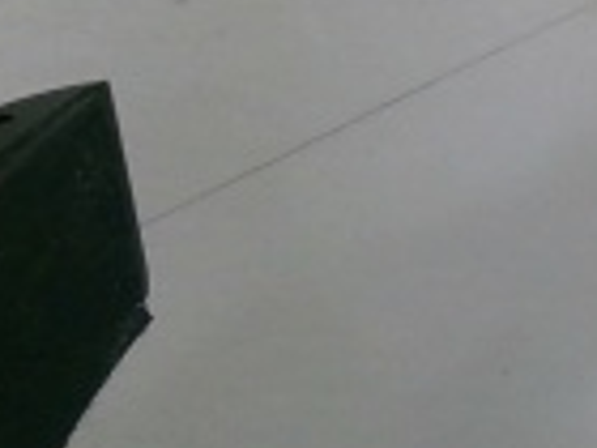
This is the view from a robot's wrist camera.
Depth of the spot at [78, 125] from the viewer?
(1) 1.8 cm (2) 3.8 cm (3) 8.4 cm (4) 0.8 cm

(3)

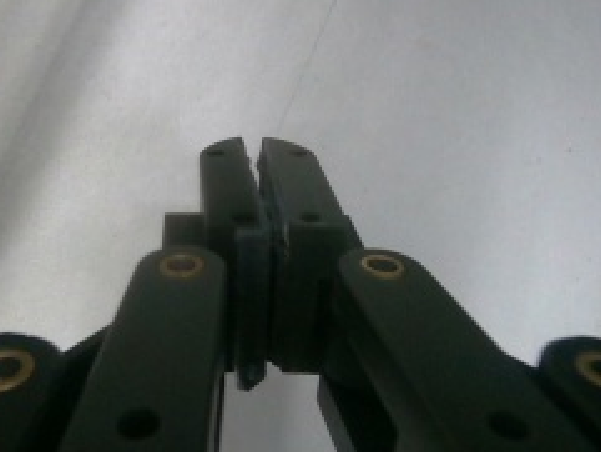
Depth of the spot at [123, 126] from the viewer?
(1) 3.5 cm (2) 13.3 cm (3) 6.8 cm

(2)

